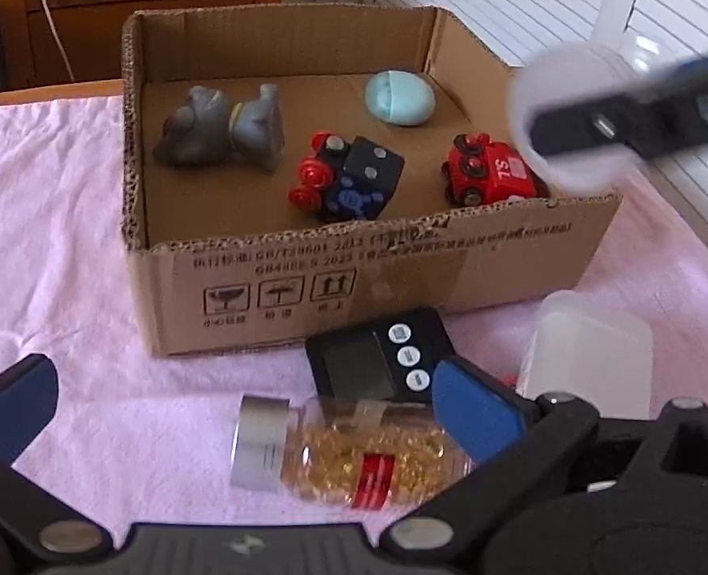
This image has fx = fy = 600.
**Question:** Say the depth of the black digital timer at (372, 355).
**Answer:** About 28.5 centimetres.

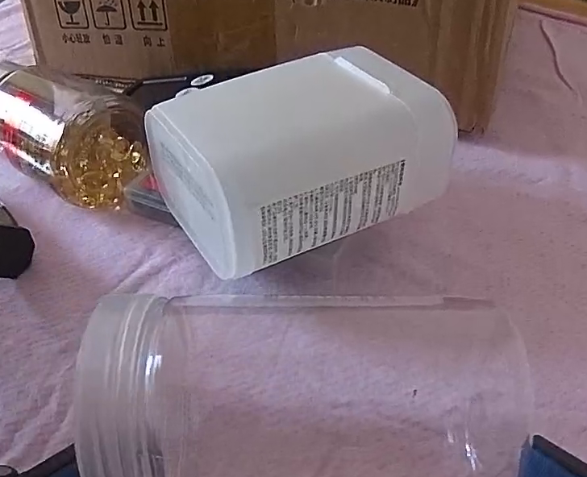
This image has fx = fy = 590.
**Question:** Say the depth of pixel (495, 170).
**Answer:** About 24.3 centimetres.

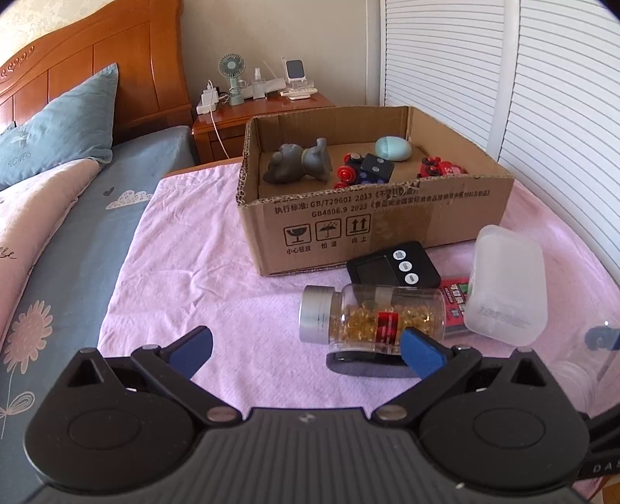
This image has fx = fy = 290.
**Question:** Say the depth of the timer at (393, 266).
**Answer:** About 22.8 centimetres.

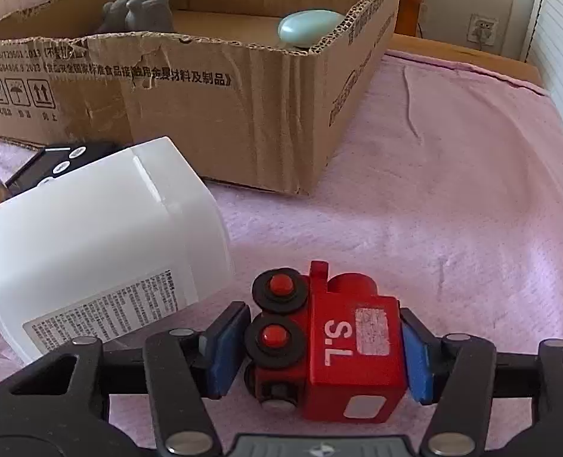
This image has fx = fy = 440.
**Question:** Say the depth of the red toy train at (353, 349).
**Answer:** About 11.6 centimetres.

